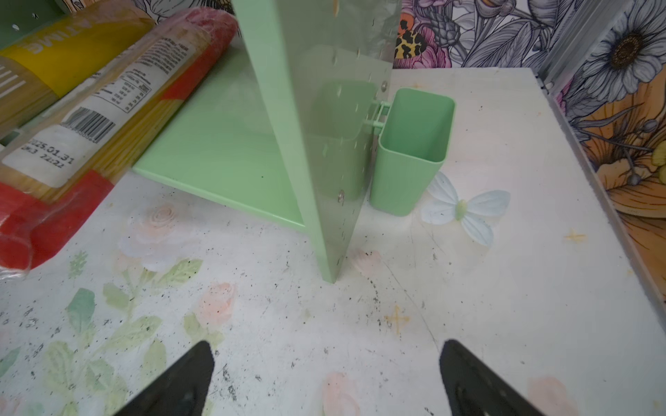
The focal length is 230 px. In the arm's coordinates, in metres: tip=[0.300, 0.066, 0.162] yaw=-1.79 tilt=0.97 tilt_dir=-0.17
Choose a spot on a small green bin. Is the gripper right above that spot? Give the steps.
Small green bin: pixel (415, 135)
Going straight down, the gripper lands at: (337, 356)
Error right in the picture ≈ 0.104 m
Error up in the picture ≈ 0.218 m
Picture right, in the arm's axes = (cos(yaw), sin(yaw)) = (cos(-1.79), sin(-1.79)) = (-0.217, -0.976)
Picture up, in the arm's axes = (-sin(yaw), cos(yaw)) = (0.976, -0.217)
Move = error right × picture right + error up × picture up = 0.104 × (-0.217, -0.976) + 0.218 × (0.976, -0.217) = (0.190, -0.149) m
Target = tip + move = (0.300, 0.066) + (0.190, -0.149) = (0.490, -0.083) m
Distance to move = √(0.190² + (-0.149)²) = 0.241 m
Lined up (within 0.02 m)? 0.241 ≥ 0.02, so no
